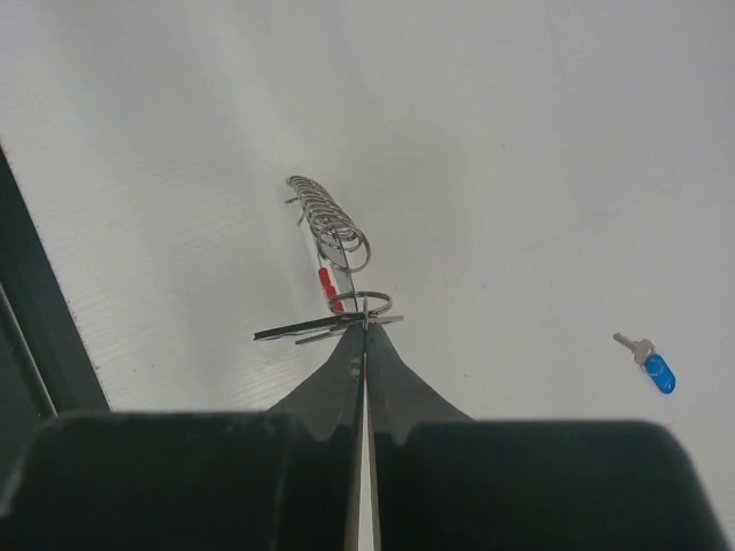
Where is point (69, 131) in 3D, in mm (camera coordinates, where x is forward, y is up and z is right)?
(293, 99, -198)

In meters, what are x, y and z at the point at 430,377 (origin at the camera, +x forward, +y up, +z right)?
(0.372, -0.079, 0.051)

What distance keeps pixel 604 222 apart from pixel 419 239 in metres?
0.191

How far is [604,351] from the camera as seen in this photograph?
1.394 feet

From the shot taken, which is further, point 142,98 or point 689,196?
point 689,196

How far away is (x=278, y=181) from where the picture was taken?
1.093 feet

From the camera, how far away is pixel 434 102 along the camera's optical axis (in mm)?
368

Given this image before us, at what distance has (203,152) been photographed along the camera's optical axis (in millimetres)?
317

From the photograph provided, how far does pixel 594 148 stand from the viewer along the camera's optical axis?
1.366 feet

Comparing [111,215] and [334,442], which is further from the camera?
[111,215]

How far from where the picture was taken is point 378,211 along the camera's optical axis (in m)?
0.356

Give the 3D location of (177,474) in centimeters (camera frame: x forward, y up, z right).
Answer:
(3.1, -1.3, -1.3)

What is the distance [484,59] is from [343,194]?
0.570 feet

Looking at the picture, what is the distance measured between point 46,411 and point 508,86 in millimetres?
431

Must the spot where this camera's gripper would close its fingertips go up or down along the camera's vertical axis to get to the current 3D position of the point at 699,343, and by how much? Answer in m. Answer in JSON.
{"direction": "down", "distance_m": 0.047}

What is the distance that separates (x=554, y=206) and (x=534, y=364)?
0.144 m

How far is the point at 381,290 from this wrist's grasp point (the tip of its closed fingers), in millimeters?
209

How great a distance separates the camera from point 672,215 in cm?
44.6

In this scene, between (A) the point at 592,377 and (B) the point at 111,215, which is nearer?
(B) the point at 111,215

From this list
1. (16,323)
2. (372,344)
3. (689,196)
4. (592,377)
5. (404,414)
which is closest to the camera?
(404,414)

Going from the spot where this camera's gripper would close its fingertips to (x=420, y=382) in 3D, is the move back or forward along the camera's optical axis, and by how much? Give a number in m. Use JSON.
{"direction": "back", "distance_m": 0.057}

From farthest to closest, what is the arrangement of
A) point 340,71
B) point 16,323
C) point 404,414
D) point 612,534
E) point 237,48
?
point 340,71
point 237,48
point 16,323
point 404,414
point 612,534

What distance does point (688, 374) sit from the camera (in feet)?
1.500

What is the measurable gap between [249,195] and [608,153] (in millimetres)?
333

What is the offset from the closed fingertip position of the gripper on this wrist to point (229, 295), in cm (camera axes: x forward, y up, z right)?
(17.5, 0.7, -10.0)

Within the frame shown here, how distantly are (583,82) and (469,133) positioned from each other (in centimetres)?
13.4

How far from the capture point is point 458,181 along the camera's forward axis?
376 mm
